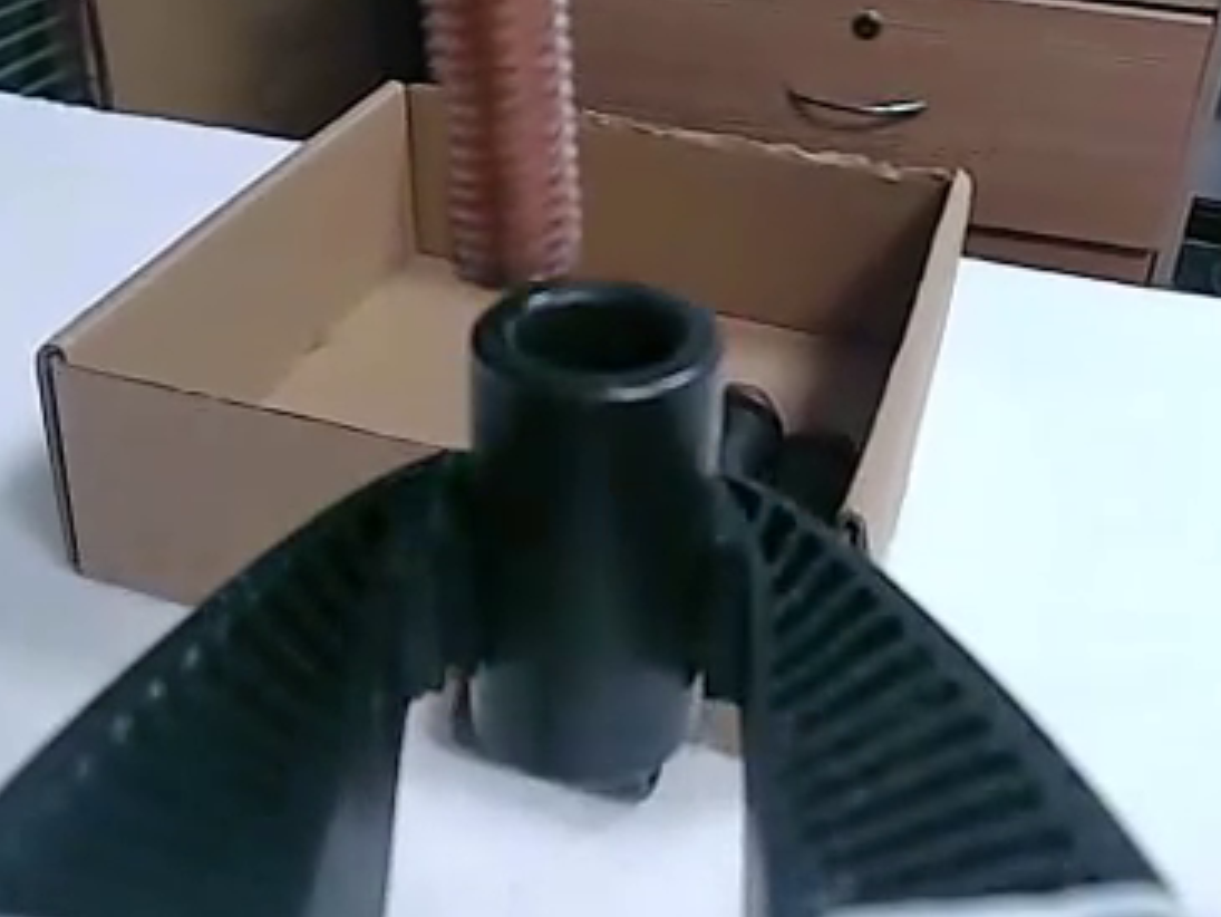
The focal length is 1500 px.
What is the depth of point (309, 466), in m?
0.309
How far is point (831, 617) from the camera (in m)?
0.113
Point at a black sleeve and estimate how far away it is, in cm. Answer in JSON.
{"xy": [593, 520], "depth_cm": 12.7}
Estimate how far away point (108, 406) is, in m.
0.317
